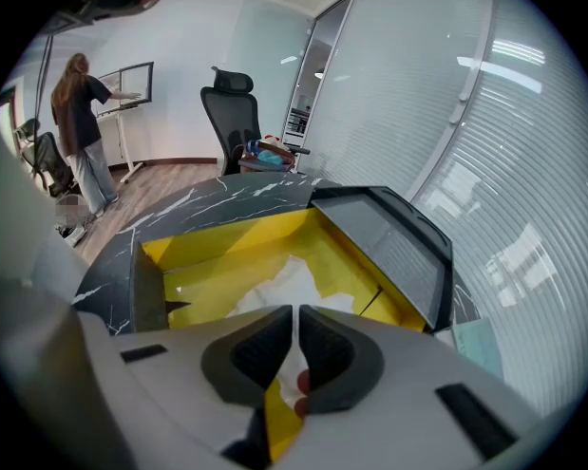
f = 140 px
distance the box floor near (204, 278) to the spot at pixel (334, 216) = 0.17m
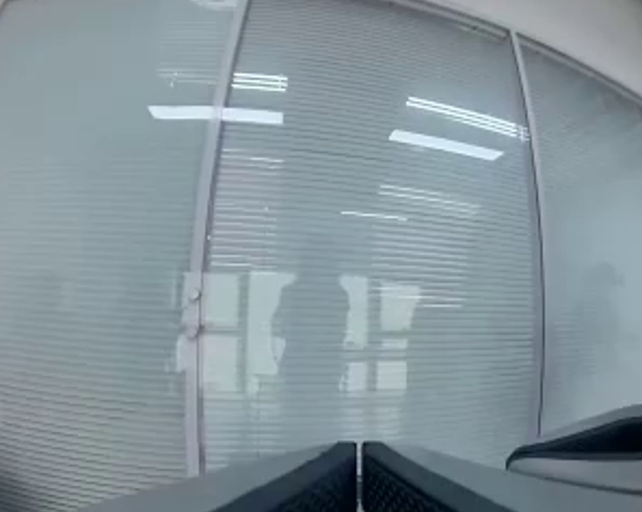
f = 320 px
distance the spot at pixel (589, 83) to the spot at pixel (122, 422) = 2.31m
